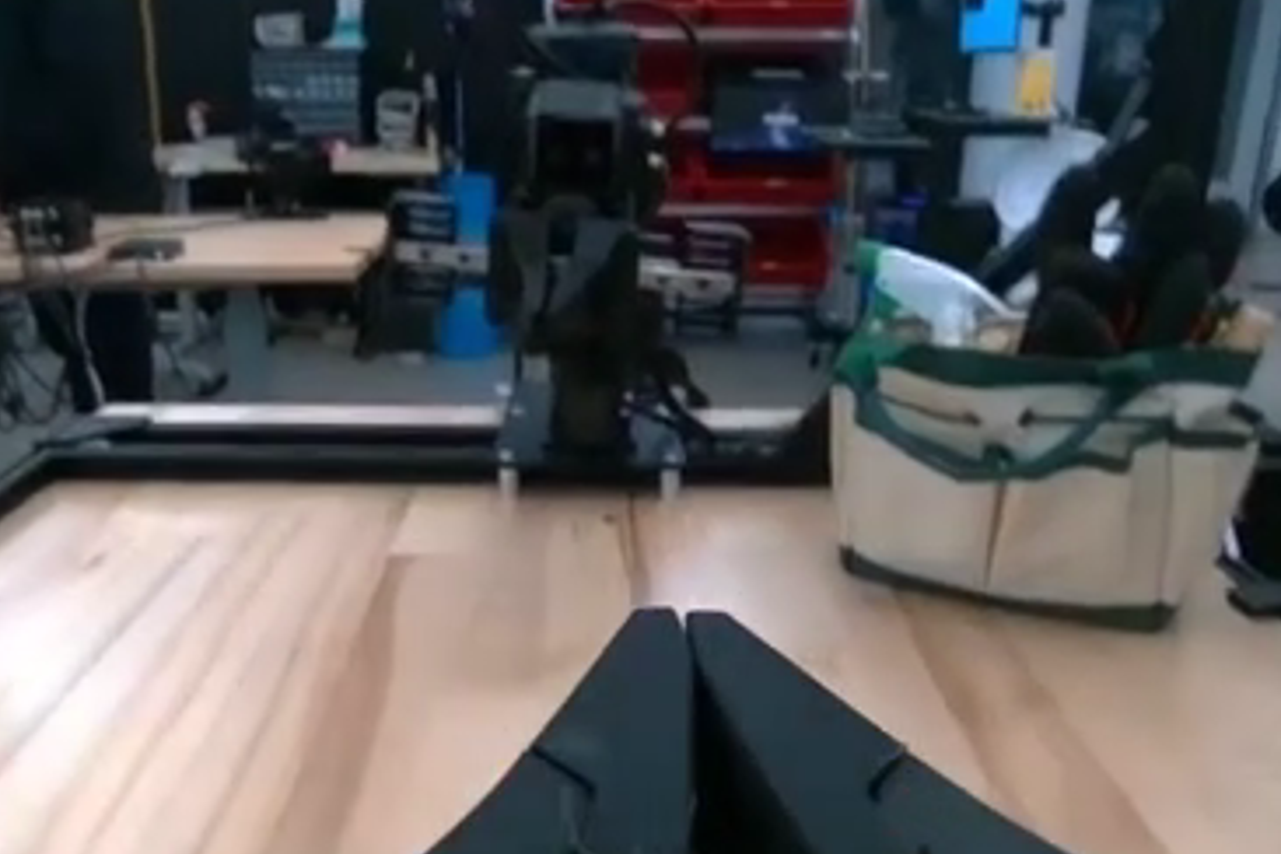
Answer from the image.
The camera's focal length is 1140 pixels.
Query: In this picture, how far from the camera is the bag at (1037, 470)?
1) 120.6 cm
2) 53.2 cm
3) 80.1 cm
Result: 2)
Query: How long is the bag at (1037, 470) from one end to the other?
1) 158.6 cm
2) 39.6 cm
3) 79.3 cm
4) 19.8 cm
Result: 4)
